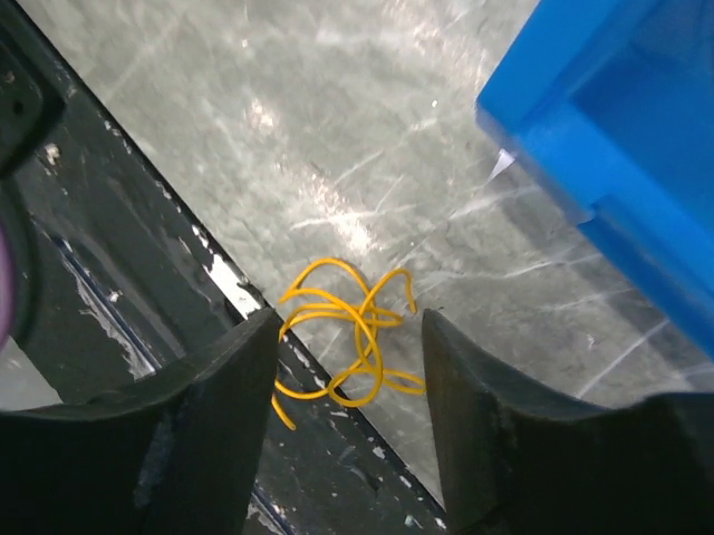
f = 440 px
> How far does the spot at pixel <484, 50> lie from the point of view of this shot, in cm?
approximately 15.8 centimeters
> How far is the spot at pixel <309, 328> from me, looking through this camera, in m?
approximately 0.187 meters
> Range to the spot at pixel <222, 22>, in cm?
approximately 18.1 centimeters
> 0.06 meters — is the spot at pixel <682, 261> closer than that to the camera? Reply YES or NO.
NO
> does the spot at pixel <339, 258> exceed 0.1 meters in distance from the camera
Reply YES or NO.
YES
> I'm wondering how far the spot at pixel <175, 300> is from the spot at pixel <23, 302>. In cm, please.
approximately 8.5 centimeters
